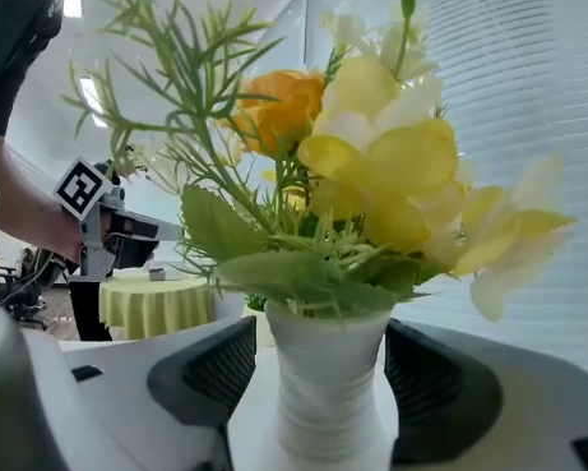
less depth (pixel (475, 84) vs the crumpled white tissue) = Not in the image
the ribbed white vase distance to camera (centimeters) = 9
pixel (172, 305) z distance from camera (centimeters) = 94
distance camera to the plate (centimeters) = Not in this picture
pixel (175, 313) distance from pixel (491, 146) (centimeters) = 132
